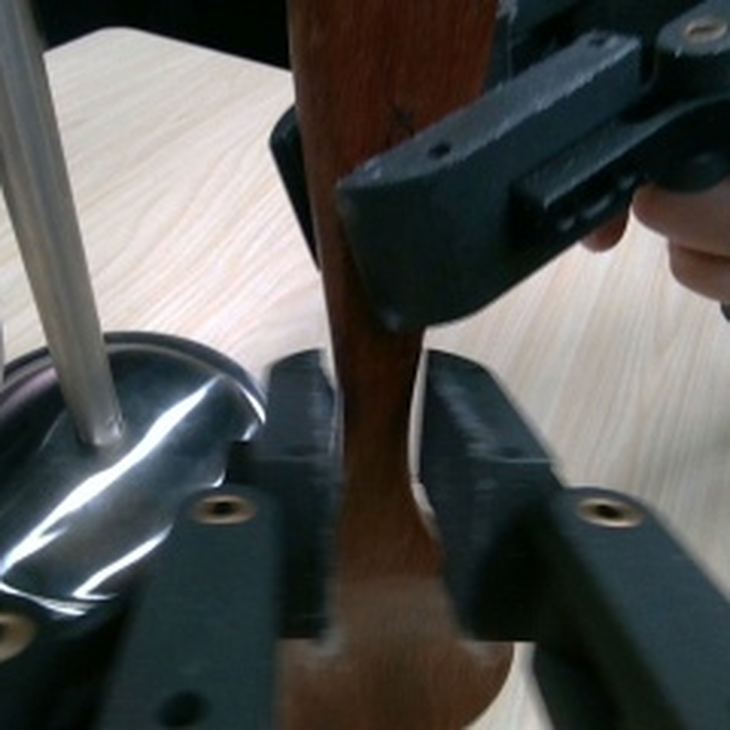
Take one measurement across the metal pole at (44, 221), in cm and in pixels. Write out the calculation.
Actual size ≈ 1.7 cm
Endpoints: (14, 229), (73, 214)
Size in the image = √((73 − 14)² + (229 − 214)²) = 61 px
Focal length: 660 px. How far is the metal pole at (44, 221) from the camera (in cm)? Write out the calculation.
Distance from the camera = focal length × actual size ÷ size in the image = 660 × 1.7 ÷ 61 = 18.4 cm
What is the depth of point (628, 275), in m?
0.401
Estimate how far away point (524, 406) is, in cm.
32.0
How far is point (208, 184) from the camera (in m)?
0.446
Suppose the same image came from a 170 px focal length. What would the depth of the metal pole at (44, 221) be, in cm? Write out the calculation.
Distance from the camera = focal length × actual size ÷ size in the image = 170 × 1.7 ÷ 61 = 4.7 cm
